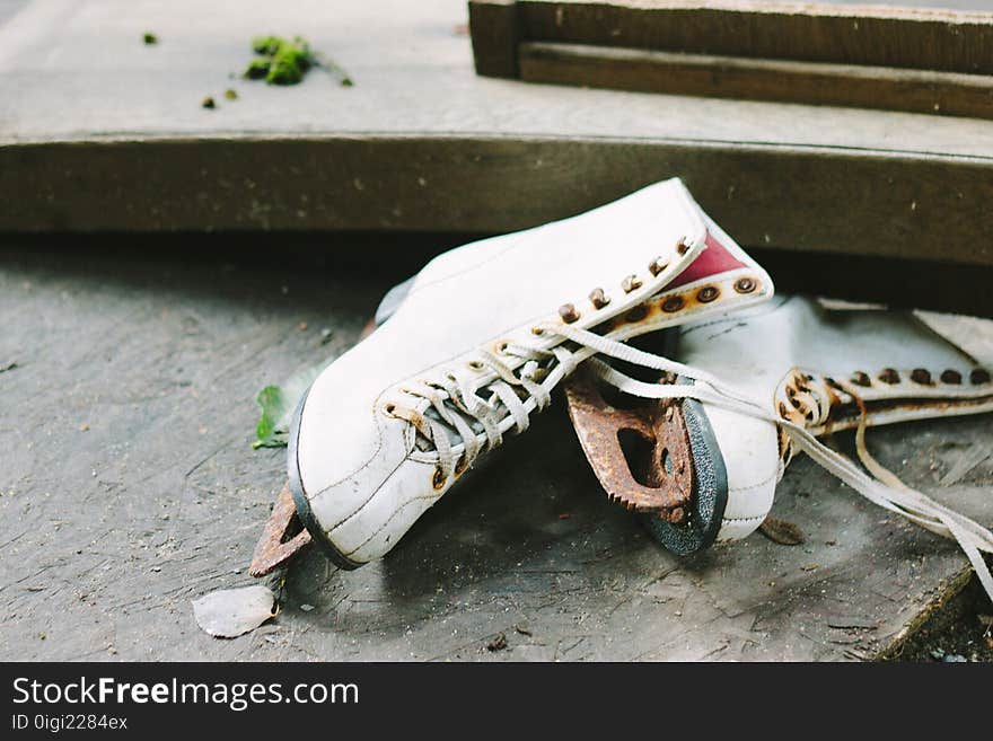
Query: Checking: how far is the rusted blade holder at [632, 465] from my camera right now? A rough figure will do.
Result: approximately 89 cm
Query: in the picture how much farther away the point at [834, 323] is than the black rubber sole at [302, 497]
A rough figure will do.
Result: approximately 17 cm
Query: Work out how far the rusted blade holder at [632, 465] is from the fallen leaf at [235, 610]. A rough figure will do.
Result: approximately 23 cm
